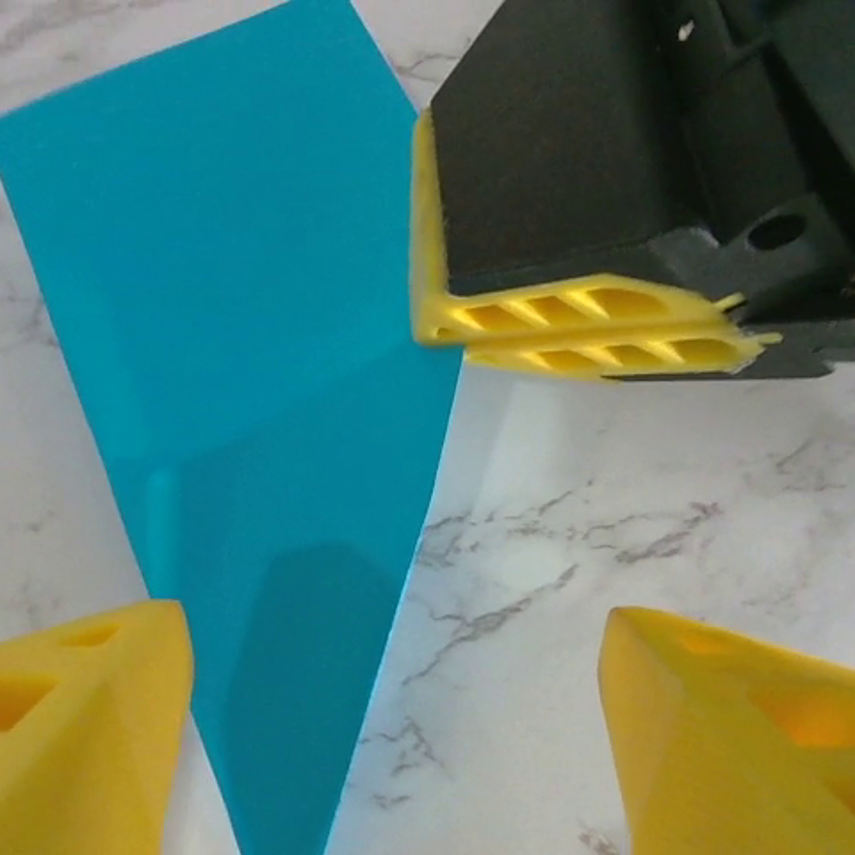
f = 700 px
Aligning with the narrow pointed wedge near (250, 412). Lateral correction? Vertical correction (m)? Use a full sentence.
You point straight at the narrow pointed wedge near (250, 412) after moving 0.031m left and 0.002m up.
Robot, how far forward along the gripper's pointing direction is the narrow pointed wedge near (250, 412) from your fingertips (m)? Use a full sentence.
The forward offset of the narrow pointed wedge near (250, 412) from the gripper's fingertips along the approach axis is 0.060m.
